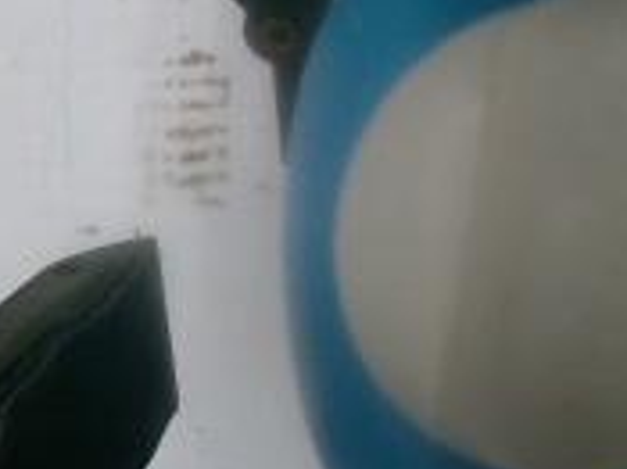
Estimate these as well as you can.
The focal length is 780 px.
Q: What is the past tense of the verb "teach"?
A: The past tense of "teach" is "taught".
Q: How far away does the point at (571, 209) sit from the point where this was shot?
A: ~6.3 centimetres
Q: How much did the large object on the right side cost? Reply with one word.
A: Unknown
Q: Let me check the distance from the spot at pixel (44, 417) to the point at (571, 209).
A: ~5.0 centimetres
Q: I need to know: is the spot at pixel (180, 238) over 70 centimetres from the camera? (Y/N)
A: N
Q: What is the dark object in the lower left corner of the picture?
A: It looks like one of the gripper's black fingers.
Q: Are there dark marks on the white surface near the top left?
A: Yes, there are several short rows of brownish marks on the white surface.
